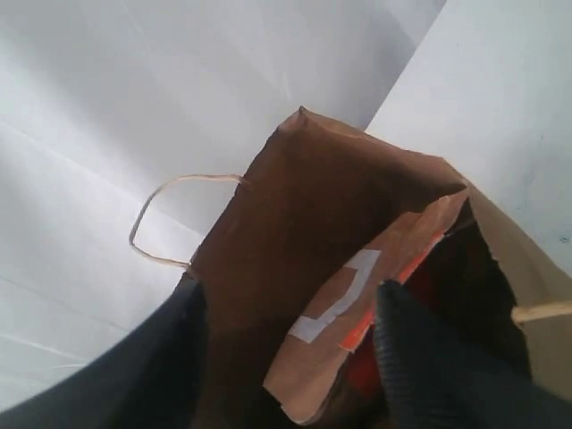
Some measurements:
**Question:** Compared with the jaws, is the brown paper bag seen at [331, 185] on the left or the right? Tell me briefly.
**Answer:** Hmm, right.

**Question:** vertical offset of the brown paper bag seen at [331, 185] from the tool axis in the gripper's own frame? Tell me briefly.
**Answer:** The gripper should go 3.7 cm down.

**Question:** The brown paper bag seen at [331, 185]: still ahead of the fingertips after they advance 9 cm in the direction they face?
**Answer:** yep

